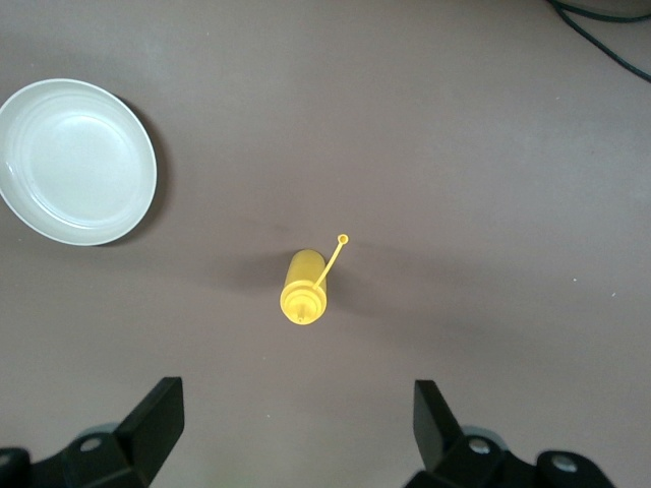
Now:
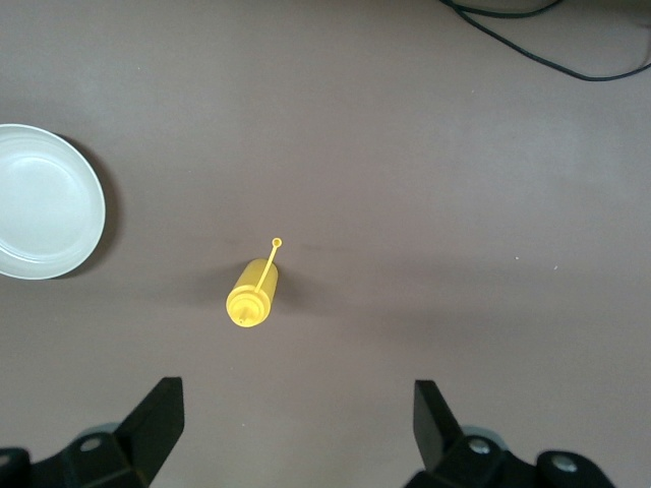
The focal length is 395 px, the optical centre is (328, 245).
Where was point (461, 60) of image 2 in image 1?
[550, 63]
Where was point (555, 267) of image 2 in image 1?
[613, 294]
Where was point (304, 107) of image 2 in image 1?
[377, 95]
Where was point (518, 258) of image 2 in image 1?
[575, 280]
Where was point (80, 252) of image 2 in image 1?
[125, 222]
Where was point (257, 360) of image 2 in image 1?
[292, 353]
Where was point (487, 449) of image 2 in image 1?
on the gripper
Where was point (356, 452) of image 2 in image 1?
[379, 456]
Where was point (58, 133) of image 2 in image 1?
[116, 94]
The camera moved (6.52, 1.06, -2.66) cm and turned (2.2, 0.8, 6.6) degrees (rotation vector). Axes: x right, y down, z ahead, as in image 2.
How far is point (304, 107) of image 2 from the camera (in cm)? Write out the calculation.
Same point in image 1: (377, 95)
Lens distortion: small
Corrected for the turn = (377, 95) rotated by (-2.2, -0.8, -6.6) degrees = (354, 108)
Parallax in x = 354 - 304 = 50 px
Pixels from centre = 354 - 328 = 26 px
Depth = (focal length * move right - pixels from centre * move ahead) / parallax = (395 * 6.52 - 26 * (-2.66)) / 50 = (2575.4 - (-69.16)) / 50 = 2644.56 / 50 = 52.9 cm
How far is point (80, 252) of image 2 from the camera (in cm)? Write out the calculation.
Same point in image 1: (125, 222)
Lens distortion: small
Corrected for the turn = (125, 222) rotated by (-2.2, -0.8, -6.6) degrees = (118, 261)
Parallax in x = 118 - 80 = 38 px
Pixels from centre = 118 - 328 = -210 px
Depth = (focal length * move right - pixels from centre * move ahead) / parallax = (395 * 6.52 - (-210) * (-2.66)) / 38 = (2575.4 - 558.6) / 38 = 2016.8 / 38 = 53.1 cm
